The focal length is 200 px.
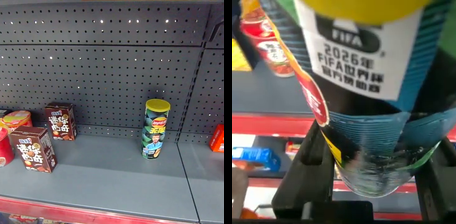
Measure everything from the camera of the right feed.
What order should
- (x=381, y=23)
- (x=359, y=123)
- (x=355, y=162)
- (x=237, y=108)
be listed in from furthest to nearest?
(x=237, y=108) > (x=355, y=162) > (x=359, y=123) > (x=381, y=23)

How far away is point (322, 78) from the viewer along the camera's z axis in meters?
0.048

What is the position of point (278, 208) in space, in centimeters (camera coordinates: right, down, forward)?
(-2.2, 3.2, 6.9)

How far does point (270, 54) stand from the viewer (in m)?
0.343

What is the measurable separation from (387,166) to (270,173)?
70.7 centimetres

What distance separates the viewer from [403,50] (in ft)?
0.121

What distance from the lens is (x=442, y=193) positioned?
0.069 meters

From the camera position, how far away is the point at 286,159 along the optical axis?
72.8cm

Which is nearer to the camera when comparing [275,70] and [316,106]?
[316,106]

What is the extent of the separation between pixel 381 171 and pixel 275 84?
1.108 ft

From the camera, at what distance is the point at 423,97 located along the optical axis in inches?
1.79

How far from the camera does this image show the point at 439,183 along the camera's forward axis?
7.3 centimetres

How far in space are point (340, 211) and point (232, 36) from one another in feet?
1.212

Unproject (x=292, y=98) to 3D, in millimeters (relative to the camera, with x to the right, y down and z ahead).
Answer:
(-89, -24, 362)

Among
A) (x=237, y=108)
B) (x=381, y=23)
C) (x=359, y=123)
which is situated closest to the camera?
(x=381, y=23)

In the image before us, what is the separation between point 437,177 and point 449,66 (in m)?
0.052

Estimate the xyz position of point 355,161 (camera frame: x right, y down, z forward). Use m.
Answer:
(0.004, 0.019, 0.078)

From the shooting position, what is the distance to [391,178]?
0.088 m

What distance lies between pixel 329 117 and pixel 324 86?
0.013 metres

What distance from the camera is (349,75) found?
0.044m

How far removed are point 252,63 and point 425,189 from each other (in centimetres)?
40.9

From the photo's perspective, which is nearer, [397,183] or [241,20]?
[397,183]

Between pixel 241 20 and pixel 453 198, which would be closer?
pixel 453 198
